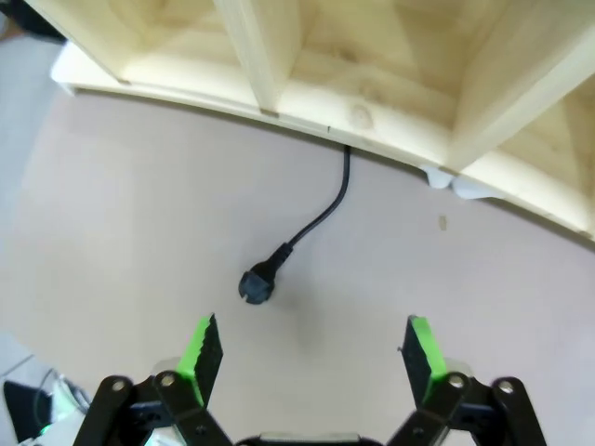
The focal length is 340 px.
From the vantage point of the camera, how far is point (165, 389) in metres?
0.089

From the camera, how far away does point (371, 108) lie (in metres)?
0.299

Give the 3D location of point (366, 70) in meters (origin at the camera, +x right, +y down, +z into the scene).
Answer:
(0.068, -0.162, 0.304)

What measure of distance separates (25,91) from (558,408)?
100.0cm

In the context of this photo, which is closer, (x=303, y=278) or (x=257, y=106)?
(x=257, y=106)

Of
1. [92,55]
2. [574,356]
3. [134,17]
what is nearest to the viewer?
[92,55]

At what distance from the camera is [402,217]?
358 millimetres

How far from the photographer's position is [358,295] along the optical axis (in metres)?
0.353

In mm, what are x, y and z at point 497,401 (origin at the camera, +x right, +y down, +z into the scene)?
(57, 49, 76)

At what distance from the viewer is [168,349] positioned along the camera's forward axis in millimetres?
362

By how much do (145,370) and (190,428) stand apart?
351 millimetres

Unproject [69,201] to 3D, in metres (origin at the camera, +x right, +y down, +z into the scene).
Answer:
(-0.322, -0.044, 0.395)

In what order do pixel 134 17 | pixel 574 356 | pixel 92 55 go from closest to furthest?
1. pixel 92 55
2. pixel 134 17
3. pixel 574 356

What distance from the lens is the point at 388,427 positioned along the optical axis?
33.3 centimetres

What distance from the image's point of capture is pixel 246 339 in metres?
0.357

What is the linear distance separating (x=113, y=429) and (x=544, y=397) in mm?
477

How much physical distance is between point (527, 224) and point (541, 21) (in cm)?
28.2

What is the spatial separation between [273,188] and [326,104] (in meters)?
0.113

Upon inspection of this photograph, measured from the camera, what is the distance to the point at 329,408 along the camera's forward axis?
1.119 feet

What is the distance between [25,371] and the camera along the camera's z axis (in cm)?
37.3

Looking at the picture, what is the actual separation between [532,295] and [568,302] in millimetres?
68

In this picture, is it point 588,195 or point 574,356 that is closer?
point 588,195

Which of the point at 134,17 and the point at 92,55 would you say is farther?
the point at 134,17
